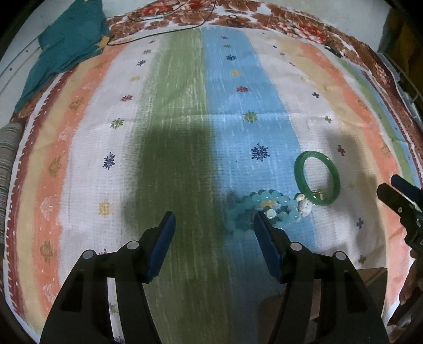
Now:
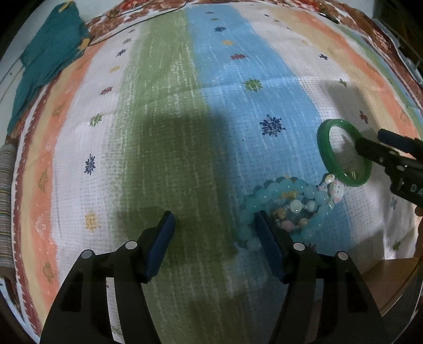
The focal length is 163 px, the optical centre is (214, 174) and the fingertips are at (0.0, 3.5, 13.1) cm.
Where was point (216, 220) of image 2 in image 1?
[210, 216]
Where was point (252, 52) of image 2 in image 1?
[254, 86]
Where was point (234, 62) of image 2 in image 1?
[238, 94]
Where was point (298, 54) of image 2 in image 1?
[294, 91]
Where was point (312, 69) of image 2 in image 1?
[302, 107]
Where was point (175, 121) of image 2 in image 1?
[185, 138]
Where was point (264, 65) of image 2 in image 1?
[262, 99]
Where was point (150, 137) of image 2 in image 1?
[165, 148]
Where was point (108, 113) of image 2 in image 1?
[129, 120]
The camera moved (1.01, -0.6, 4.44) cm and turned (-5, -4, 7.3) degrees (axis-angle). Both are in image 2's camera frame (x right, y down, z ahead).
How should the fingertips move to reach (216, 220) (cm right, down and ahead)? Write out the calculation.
Same point in image 1: (210, 216)
Lens distortion: small
Corrected for the turn = (210, 216) rotated by (5, 4, -7.3) degrees = (226, 201)
Shift in y = 201 - 220 = -19 px
Pixels from centre = 201 - 174 = 27 px
Depth = (focal length * move down - pixels from centre * move ahead) / shift = (163 * (-0.6) - 27 * 4.44) / (-19) = (-97.8 - 119.88) / (-19) = -217.68 / (-19) = 11.5 cm
Right of the camera = (x - centre x) * depth / focal length = (216 - 214) * 11.5 / 163 = 0.1 cm
Down from the camera = (y - centre y) * depth / focal length = (220 - 174) * 11.5 / 163 = 3.2 cm
Offset = (right, down, depth) - fingertips = (0.1, 3.2, 11.5) - (0.0, 3.5, 13.1) = (0.1, -0.3, -1.6) cm
Would the fingertips close on that exact spot? yes
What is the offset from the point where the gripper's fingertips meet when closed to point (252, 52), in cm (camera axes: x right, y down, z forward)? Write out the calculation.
Same point in image 1: (254, 86)
Lens distortion: too large to triangulate
Depth: about 17.4 cm
Right of the camera: about 5.3 cm
Down from the camera: about -16.9 cm
Offset = (right, down, depth) - fingertips = (5.3, -16.9, 17.4) - (0.0, 3.5, 13.1) = (5.3, -20.4, 4.3) cm
Would the fingertips close on that exact spot? no
